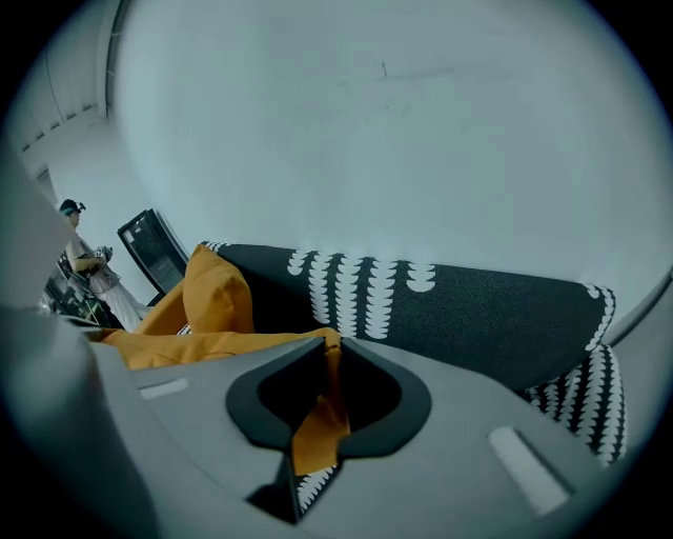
How far off is the dark backrest at pixel (463, 311) from whoever took this picture?
Answer: Its depth is about 21.5 cm.
What margin of depth does the spot at (243, 197) have over the spot at (351, 299)?
Answer: Depth difference is 7.4 cm.
How far is it from the spot at (241, 316) over to the dark backrest at pixel (463, 311)?
Answer: My estimate is 38.3 cm.
What's the straight distance from the spot at (256, 232) over to the spot at (351, 299)?
Answer: ~34.8 cm
